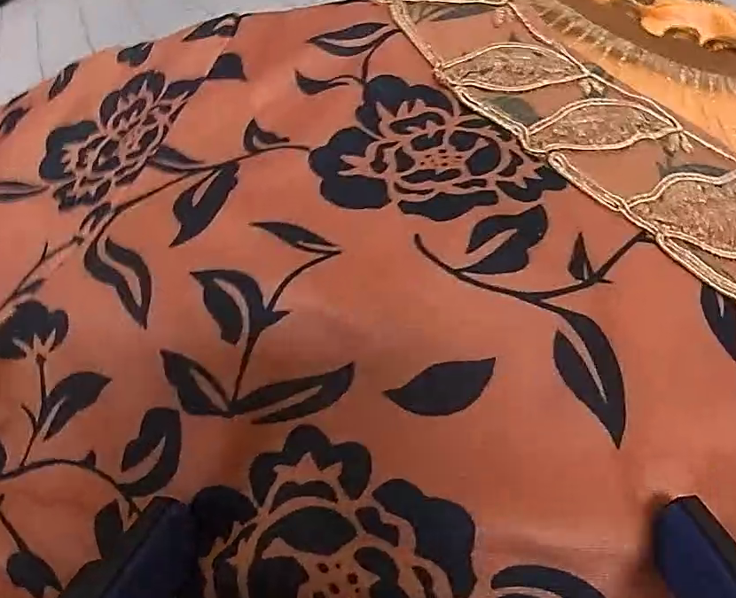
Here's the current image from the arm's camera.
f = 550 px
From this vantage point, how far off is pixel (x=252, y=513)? 0.11 m.
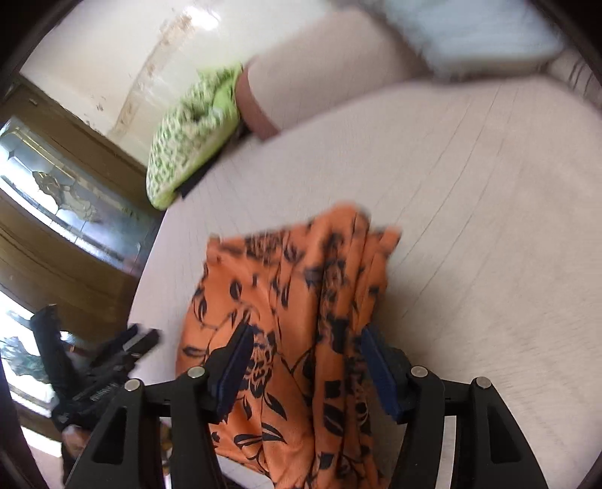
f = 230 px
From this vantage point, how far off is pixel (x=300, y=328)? 0.14 m.
